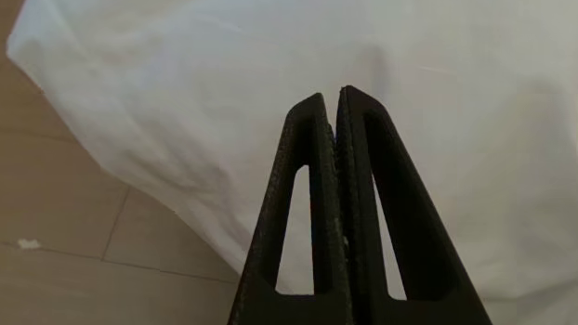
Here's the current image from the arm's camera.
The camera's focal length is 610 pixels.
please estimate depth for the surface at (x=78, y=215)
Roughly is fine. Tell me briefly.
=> 87cm.
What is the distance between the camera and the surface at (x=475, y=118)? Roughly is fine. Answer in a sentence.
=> That's 29cm.
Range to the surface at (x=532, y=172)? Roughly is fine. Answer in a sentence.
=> It's about 30cm away.
